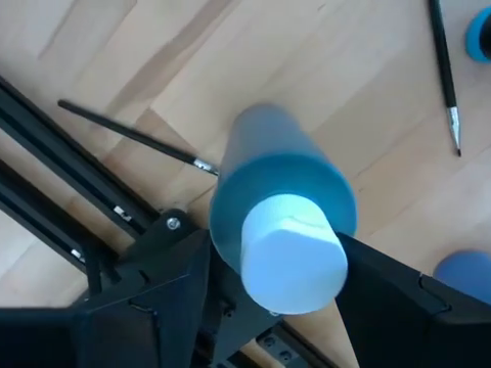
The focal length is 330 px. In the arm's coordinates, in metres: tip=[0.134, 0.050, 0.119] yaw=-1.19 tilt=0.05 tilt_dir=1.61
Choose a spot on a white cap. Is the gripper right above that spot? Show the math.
White cap: at (284, 221)
Spot straight below the gripper: (267, 244)
Error right in the image ≈ 0.004 m
Error up in the image ≈ 0.018 m
Image right, in the arm's axes = (cos(yaw), sin(yaw)) = (cos(-1.19), sin(-1.19)) = (0.372, -0.928)
Image up, in the arm's axes = (-sin(yaw), cos(yaw)) = (0.928, 0.372)
Move = error right × image right + error up × image up = 0.004 × (0.372, -0.928) + 0.018 × (0.928, 0.372) = (0.018, 0.003) m
Target = tip + move = (0.134, 0.050) + (0.018, 0.003) = (0.152, 0.053) m
Distance to move = √(0.018² + 0.003²) = 0.018 m
Lined up (within 0.02 m)? 0.018 < 0.02, so yes
